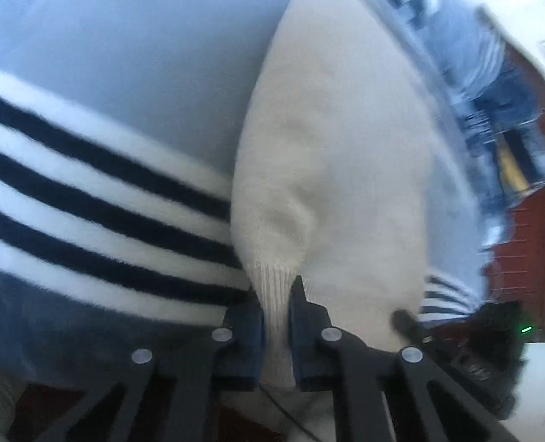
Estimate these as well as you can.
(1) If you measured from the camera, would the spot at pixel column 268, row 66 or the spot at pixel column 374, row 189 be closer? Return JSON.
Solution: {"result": "spot at pixel column 268, row 66"}
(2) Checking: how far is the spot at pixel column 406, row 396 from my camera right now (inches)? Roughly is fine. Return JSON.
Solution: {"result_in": 2}
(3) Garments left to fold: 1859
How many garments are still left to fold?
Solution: 1859 garments
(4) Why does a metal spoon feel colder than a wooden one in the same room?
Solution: Metal conducts heat away from your hand faster than wood does.
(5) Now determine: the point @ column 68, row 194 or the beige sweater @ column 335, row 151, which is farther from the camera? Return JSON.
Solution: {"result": "beige sweater"}
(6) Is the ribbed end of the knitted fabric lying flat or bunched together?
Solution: Bunched together
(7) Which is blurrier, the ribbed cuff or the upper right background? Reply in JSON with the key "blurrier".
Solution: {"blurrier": "upper right background"}
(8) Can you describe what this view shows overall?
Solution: A black gripper reaches in from the bottom of the view, with its fingers at the ribbed end of a cream-coloured garment. The garment lies on a blue cloth surface with black and white stripes. Behind it, at the upper right, is a blurry jumble of mostly blue items above a reddish-brown area.
